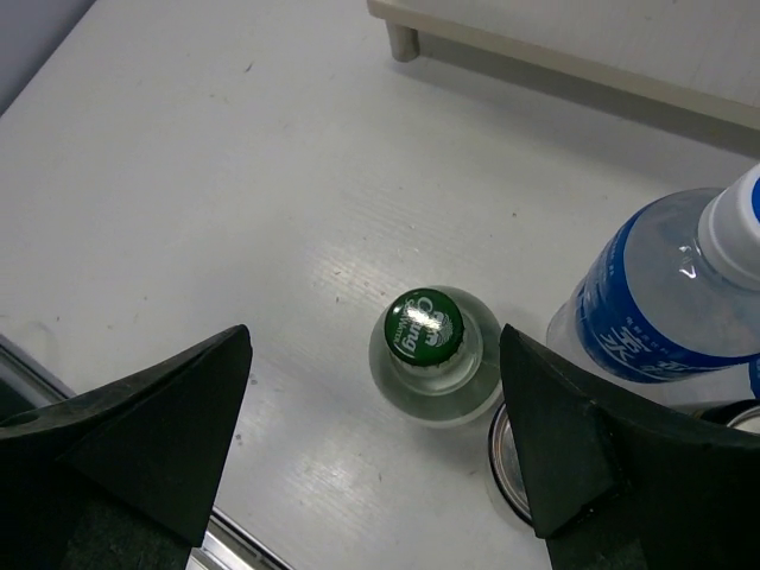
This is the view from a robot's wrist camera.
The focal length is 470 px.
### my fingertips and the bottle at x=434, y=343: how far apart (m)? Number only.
0.020

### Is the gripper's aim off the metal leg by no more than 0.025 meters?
No

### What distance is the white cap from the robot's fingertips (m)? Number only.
0.103

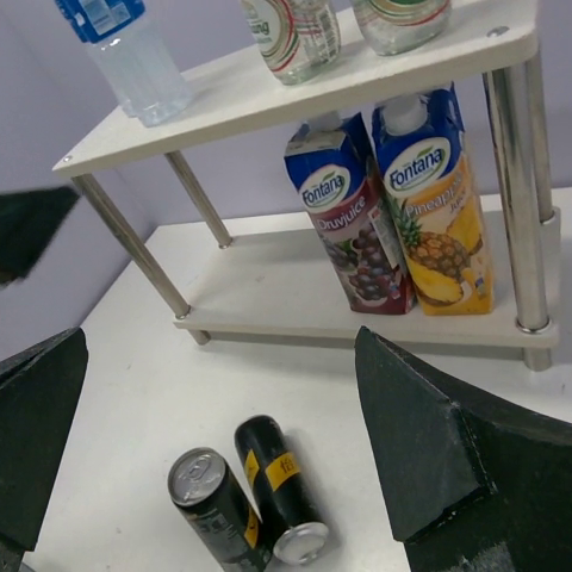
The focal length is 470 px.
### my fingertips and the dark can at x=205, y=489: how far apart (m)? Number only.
0.287

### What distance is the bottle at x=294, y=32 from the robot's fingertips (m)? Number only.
0.298

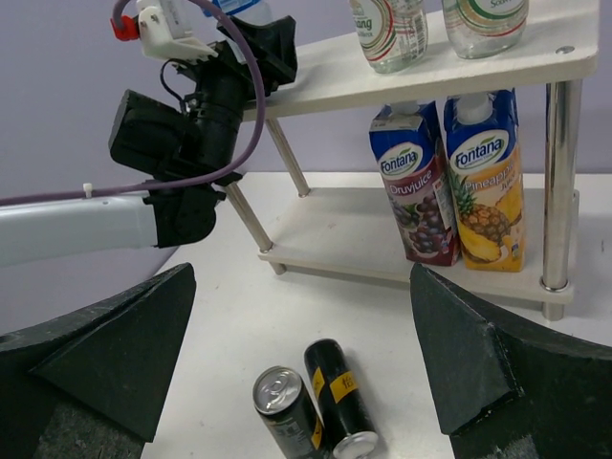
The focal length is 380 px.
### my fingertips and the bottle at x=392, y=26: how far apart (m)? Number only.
0.284

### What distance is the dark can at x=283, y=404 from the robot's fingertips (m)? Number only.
0.281

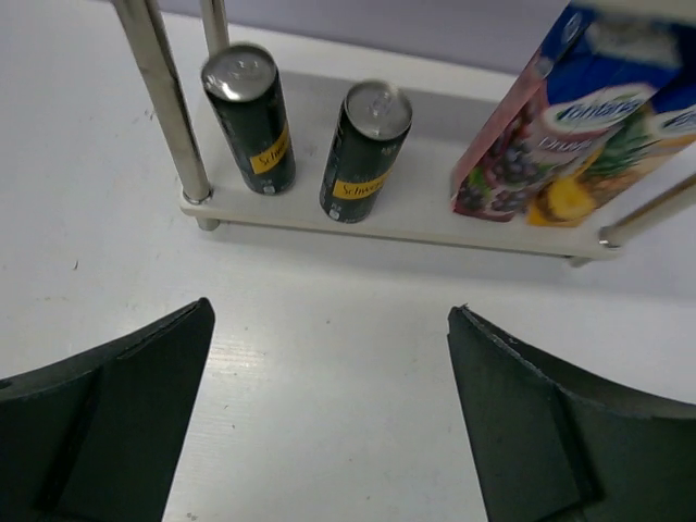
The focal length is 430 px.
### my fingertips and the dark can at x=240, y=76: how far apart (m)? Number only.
0.235

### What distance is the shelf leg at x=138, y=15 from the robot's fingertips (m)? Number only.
0.214

